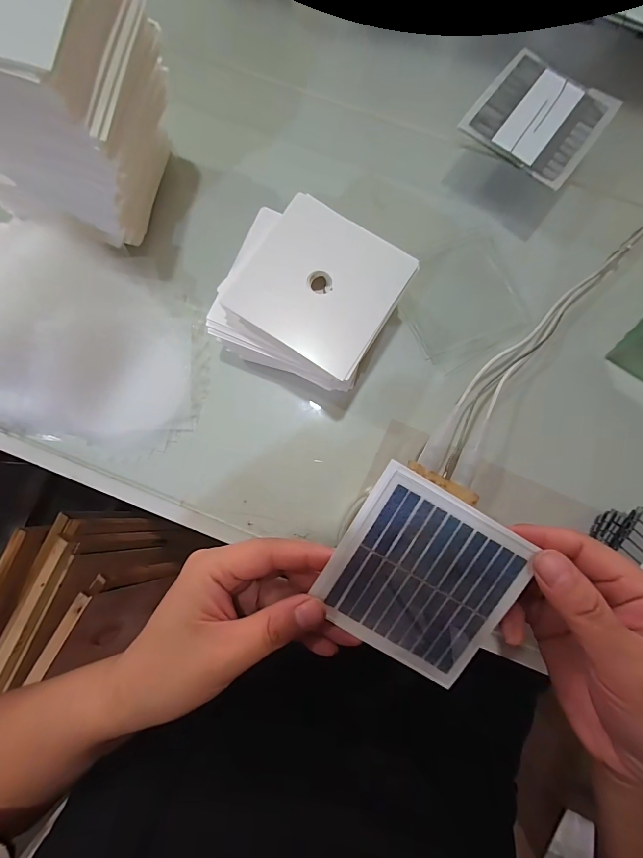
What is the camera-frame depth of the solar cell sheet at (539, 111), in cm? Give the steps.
Edges: (490, 84), (589, 149)
Actual span across the view ≈ 9.2 cm
Span in the image = sqrt((589 - 490)^2 + (149 - 84)^2) = 118 px
Focal length ≈ 360 px
Distance = focal length * actual span / span in the image = 360 * 9.2 / 118 = 28.1 cm
